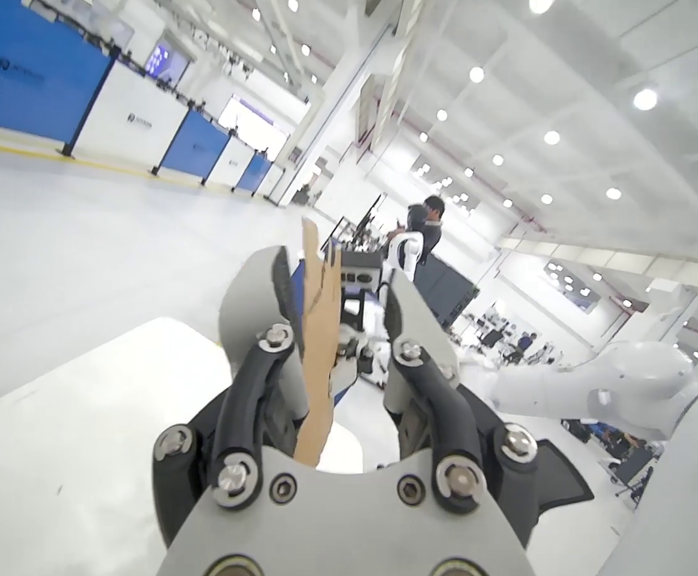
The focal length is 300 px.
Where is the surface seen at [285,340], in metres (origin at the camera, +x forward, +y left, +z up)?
(0.092, 0.019, -0.016)

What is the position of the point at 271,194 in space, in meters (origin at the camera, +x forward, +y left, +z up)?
(7.302, 1.910, 2.294)

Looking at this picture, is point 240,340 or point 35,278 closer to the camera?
point 240,340

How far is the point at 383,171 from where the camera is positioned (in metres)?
7.383

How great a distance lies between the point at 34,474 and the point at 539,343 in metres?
8.131

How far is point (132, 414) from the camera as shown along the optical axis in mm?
471

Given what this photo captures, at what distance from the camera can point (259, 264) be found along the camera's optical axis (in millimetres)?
111

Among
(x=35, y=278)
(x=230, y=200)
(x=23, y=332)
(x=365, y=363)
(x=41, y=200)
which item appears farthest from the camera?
(x=230, y=200)

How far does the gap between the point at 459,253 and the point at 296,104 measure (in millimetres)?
5231

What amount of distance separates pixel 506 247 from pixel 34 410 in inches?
318.33

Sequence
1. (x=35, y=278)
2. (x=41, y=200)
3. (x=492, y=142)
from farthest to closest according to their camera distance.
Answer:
(x=492, y=142) → (x=41, y=200) → (x=35, y=278)

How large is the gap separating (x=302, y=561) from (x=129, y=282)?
2.280 meters

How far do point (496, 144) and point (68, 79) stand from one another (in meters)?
7.037

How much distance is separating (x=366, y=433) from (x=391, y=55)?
21.339ft

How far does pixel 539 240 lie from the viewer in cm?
713.8

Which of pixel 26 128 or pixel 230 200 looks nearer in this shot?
pixel 26 128

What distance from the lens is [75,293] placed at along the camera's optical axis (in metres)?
1.488

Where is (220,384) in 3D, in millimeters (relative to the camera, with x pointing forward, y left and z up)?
(653, 280, -210)

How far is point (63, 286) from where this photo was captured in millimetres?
1465

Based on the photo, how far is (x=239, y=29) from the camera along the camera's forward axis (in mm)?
5808

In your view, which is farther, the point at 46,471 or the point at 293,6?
the point at 293,6

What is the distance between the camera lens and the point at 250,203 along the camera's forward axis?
6278 millimetres

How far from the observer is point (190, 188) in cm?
454.8
